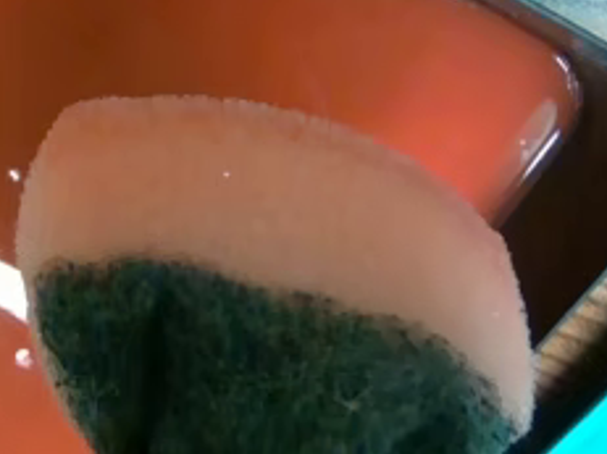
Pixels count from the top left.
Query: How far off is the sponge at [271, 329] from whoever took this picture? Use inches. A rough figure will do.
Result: The sponge at [271, 329] sits about 3 in away.
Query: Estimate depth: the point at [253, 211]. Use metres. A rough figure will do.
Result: About 0.07 m from the camera.
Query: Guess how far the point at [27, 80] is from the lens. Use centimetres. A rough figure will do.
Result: Looks like 20 cm.
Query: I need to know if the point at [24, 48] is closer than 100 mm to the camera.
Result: no
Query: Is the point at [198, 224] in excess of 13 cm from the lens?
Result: no
